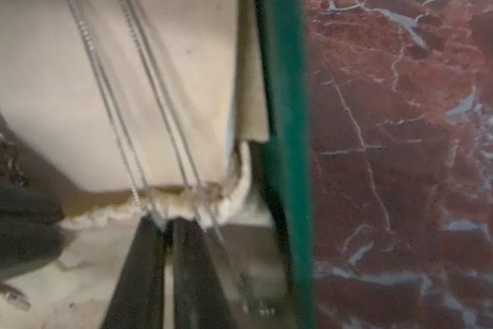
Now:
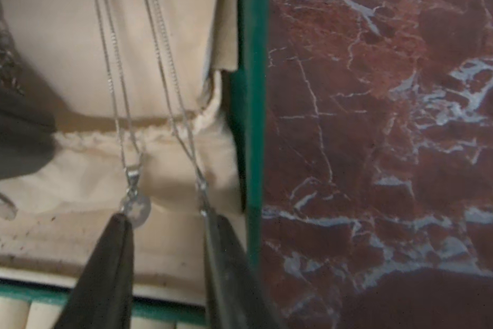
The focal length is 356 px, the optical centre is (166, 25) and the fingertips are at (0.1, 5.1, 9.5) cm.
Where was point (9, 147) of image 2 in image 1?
[7, 256]
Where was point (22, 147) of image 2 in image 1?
[24, 251]
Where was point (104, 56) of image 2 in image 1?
[110, 131]
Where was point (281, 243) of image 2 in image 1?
[336, 308]
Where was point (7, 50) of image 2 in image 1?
out of view
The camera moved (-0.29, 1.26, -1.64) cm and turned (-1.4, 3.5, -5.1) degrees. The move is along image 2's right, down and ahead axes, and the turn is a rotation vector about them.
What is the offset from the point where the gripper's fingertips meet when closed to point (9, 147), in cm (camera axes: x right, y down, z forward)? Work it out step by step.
Same point in image 1: (7, 256)
Lens distortion: small
With the camera's turn undone = (7, 256) rotated by (1.4, -3.5, 5.1) degrees = (-37, 235)
Disparity in y = 235 - 147 = 88 px
Pixels from centre = 235 - 25 = 210 px
Depth = (focal length * move down - pixels from centre * move ahead) / disparity = (356 * 1.26 - 210 * (-1.64)) / 88 = (448.56 - (-344.4)) / 88 = 792.96 / 88 = 9.0 cm
Right of the camera ~ -4.0 cm
Down from the camera ~ 2.9 cm
Offset = (right, down, depth) - fingertips = (-4.0, 2.9, 9.0) - (0.1, 5.1, 9.5) = (-4.1, -2.2, -0.5) cm
Between the fingers? no
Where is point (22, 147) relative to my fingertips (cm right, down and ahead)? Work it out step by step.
Same point in image 1: (24, 251)
Lens distortion: small
With the camera's turn undone = (24, 251) rotated by (1.4, -3.5, 5.1) degrees = (-19, 231)
Disparity in y = 231 - 147 = 84 px
Pixels from centre = 231 - 25 = 206 px
Depth = (focal length * move down - pixels from centre * move ahead) / disparity = (356 * 1.26 - 206 * (-1.64)) / 84 = (448.56 - (-337.84)) / 84 = 786.4 / 84 = 9.4 cm
Right of the camera ~ -3.8 cm
Down from the camera ~ 3.0 cm
Offset = (right, down, depth) - fingertips = (-3.8, 3.0, 9.4) - (0.1, 5.1, 9.5) = (-3.9, -2.1, -0.1) cm
Between the fingers? no
